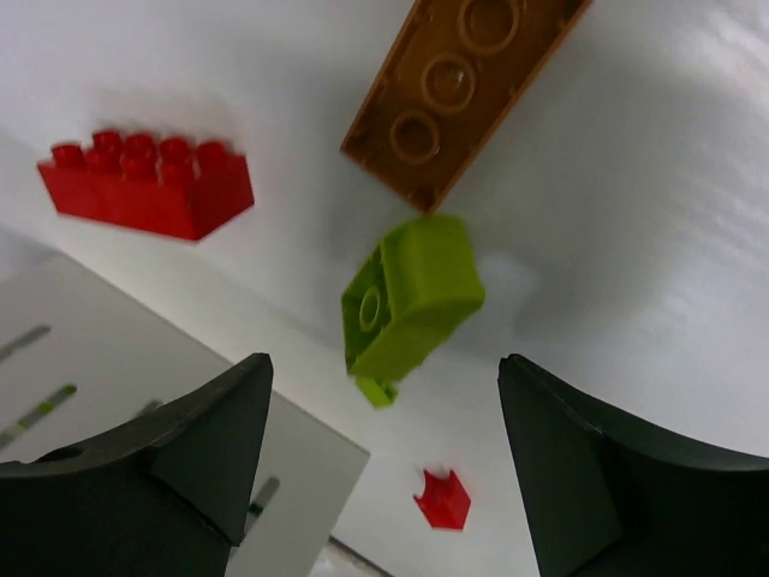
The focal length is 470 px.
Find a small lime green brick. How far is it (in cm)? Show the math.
Position in the image: (380, 393)
Endpoints: (361, 390), (395, 397)
Apparent size = √((395 − 361)² + (397 − 390)²) = 35 px
Real size ≈ 1.4 cm
Distance from the camera = focal length × real size ÷ apparent size = 470 × 1.4 ÷ 35 = 18.8 cm
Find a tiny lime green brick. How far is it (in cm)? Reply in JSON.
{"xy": [417, 287], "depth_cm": 12.6}
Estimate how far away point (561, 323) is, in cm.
14.9
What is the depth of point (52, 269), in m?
0.230
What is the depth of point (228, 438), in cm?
10.8
